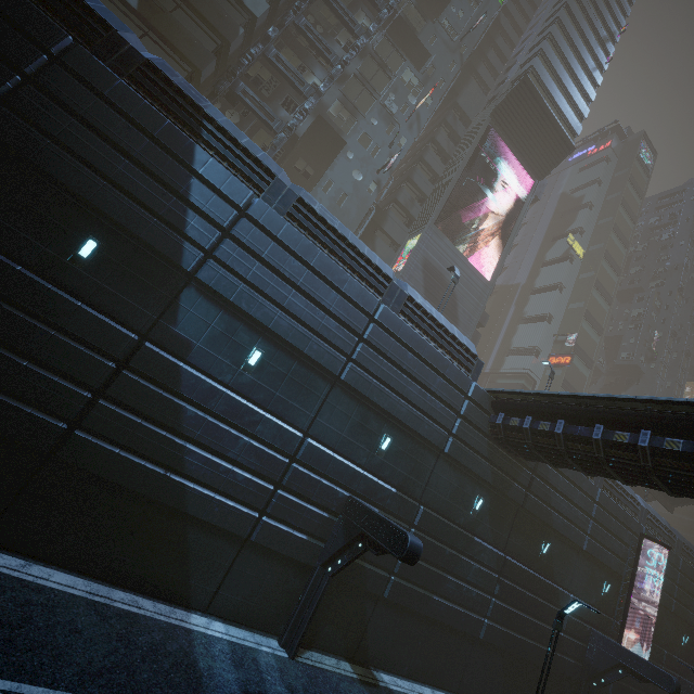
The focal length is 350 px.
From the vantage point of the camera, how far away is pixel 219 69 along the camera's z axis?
77.3ft

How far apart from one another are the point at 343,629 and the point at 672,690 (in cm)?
1634

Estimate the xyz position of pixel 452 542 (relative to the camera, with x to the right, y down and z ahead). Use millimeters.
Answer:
(4535, 8395, 14883)

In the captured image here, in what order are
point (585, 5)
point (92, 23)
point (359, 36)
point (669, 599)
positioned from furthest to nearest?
point (585, 5), point (359, 36), point (669, 599), point (92, 23)

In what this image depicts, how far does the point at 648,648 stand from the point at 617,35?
62725mm

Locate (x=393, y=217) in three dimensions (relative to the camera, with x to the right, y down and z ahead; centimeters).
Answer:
(428, -1203, 3222)

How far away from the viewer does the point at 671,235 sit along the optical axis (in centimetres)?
6700

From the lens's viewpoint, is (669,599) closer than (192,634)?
No

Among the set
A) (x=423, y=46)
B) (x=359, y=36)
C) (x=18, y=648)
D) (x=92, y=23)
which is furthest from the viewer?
(x=423, y=46)

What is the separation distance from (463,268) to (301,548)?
2744 cm

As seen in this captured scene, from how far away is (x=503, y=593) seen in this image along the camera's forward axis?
1612 cm

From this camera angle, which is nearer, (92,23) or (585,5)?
(92,23)

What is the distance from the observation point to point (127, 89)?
10156 millimetres

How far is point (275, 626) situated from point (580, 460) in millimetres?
12411

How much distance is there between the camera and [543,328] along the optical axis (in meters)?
50.9

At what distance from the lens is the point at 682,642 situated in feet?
80.2

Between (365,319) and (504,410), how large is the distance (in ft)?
26.1

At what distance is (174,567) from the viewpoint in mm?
10148

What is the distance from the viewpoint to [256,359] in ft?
37.9

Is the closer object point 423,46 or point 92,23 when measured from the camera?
point 92,23

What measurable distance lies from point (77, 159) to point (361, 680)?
18.4 meters

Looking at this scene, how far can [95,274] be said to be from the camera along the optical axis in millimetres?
9695

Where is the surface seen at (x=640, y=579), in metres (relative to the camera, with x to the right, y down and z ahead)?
(18.50, 14.67, 21.89)
